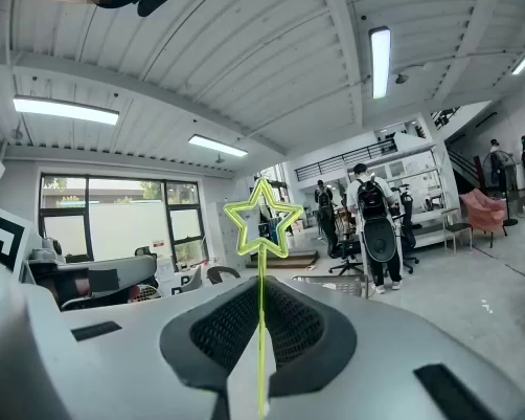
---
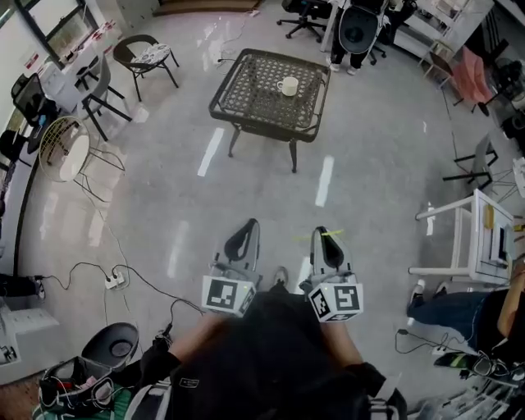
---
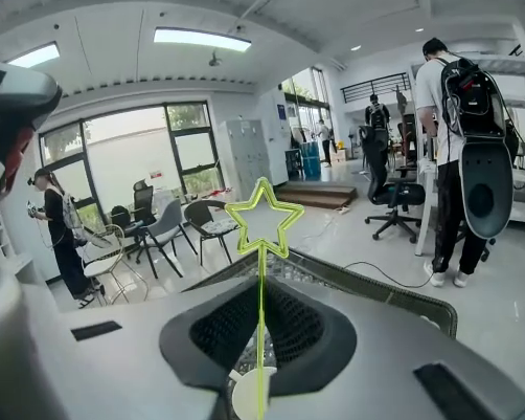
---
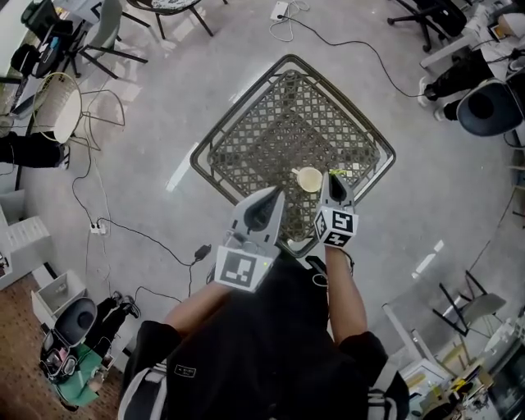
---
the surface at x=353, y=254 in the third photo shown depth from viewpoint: 1.36 meters.
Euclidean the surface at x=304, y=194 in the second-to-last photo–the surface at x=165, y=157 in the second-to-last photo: 2.88 meters.
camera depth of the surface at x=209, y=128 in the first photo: 2.39 meters.
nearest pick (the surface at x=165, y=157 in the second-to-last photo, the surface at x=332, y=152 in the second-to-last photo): The surface at x=165, y=157 in the second-to-last photo.
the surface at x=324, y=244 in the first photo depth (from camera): 3.95 meters.
